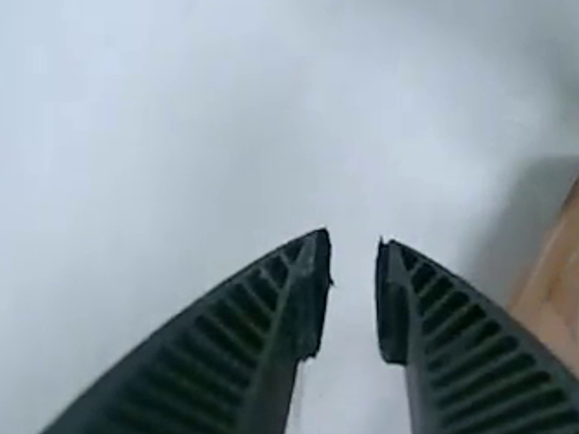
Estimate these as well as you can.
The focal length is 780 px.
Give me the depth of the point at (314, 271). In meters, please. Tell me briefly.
The z-distance from the camera to the point at (314, 271) is 0.122 meters.
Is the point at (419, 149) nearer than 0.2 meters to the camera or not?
no
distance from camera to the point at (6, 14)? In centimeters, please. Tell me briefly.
The point at (6, 14) sits 48.1 centimeters from the camera.
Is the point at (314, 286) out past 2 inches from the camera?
yes
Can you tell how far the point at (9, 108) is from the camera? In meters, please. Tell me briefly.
Seen from the camera, the point at (9, 108) lies at a depth of 0.452 meters.
